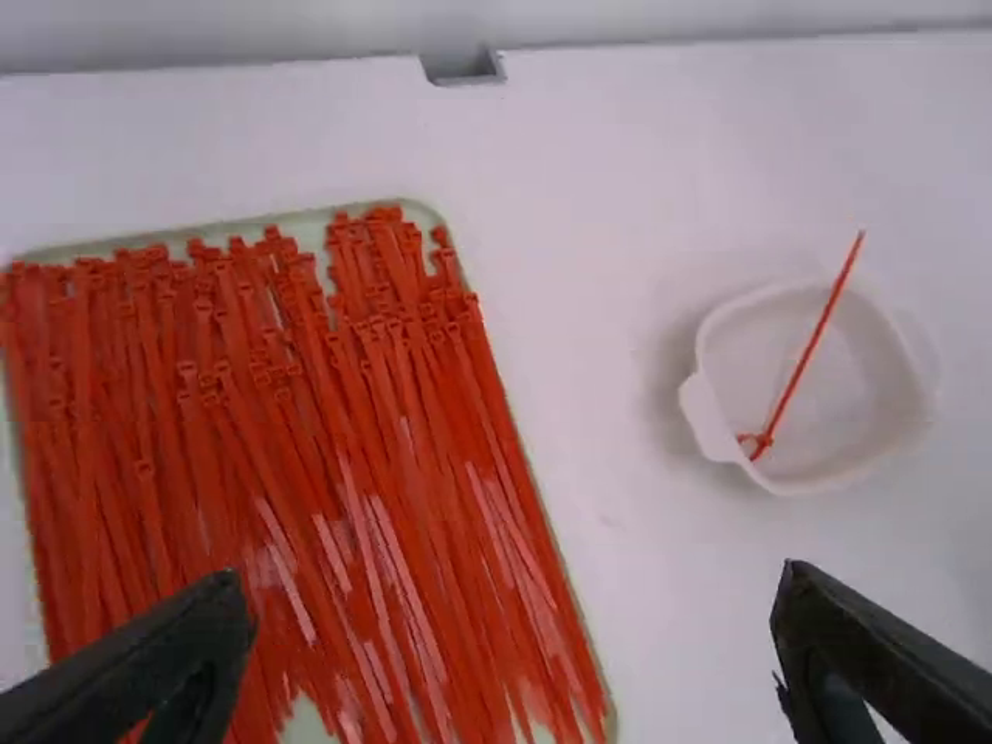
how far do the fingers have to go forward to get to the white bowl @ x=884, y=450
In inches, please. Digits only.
11.7
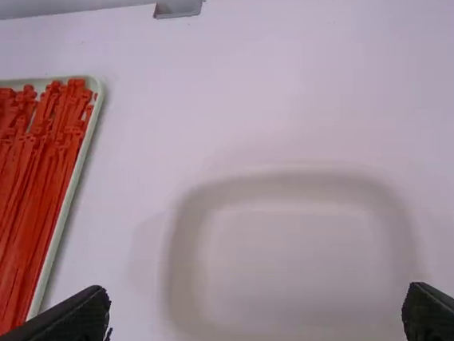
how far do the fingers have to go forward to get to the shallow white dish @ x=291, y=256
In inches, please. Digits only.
5.4
